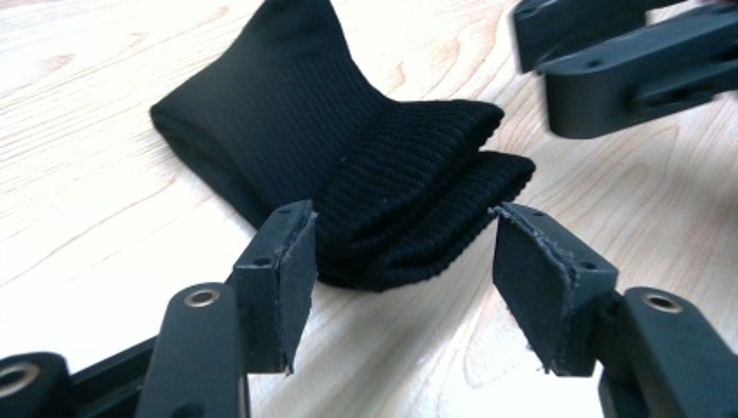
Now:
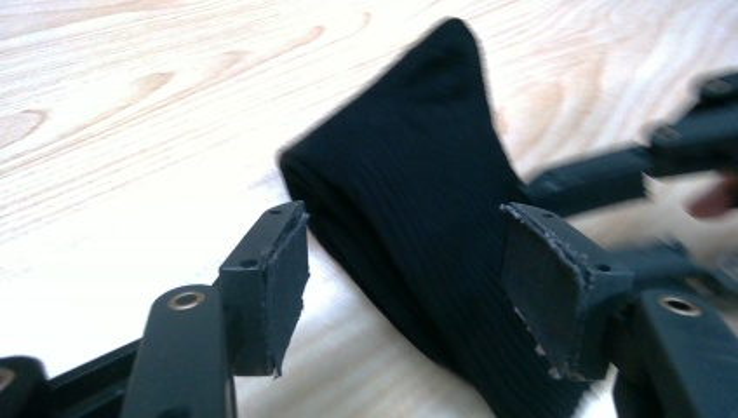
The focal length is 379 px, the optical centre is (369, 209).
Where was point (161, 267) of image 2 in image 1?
[61, 220]
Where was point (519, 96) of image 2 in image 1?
[418, 51]
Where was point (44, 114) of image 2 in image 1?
out of view
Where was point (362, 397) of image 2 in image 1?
hidden
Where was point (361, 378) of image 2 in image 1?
hidden
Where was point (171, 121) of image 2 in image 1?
[73, 95]
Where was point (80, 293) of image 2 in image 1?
out of view
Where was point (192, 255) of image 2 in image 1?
[94, 207]
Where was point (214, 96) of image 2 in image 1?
[118, 72]
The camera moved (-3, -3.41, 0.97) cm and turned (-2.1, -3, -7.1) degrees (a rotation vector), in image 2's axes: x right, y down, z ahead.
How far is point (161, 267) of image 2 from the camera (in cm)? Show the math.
Match in image 1: (61, 220)
Lens distortion: small
Corrected for the turn = (61, 220) rotated by (2.1, 3, 7.1) degrees = (94, 170)
Shift in y = 170 - 267 = -97 px
Pixels from centre = 170 - 209 = -39 px
Depth = (focal length * move down - pixels from centre * move ahead) / shift = (379 * (-3.41) - (-39) * 0.97) / (-97) = (-1292.39 - (-37.83)) / (-97) = -1254.56 / (-97) = 12.9 cm
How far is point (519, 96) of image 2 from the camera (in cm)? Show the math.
Match in image 1: (418, 51)
Lens distortion: small
Corrected for the turn = (418, 51) rotated by (2.1, 3, 7.1) degrees = (460, 42)
Shift in x = 460 - 519 = -59 px
Pixels from centre = 460 - 369 = 91 px
Depth = (focal length * move right - pixels from centre * move ahead) / shift = (379 * (-3) - 91 * 0.97) / (-59) = (-1137 - 88.27) / (-59) = -1225.27 / (-59) = 20.8 cm
